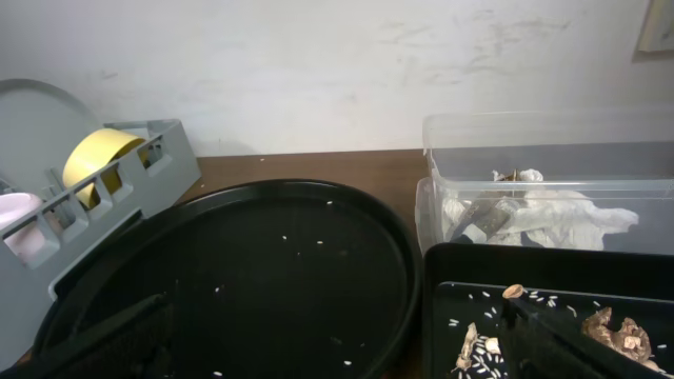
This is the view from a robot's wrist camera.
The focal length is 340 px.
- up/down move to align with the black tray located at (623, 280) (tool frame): down 116 millimetres
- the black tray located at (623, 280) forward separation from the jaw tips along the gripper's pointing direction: 156 millimetres
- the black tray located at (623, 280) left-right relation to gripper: right
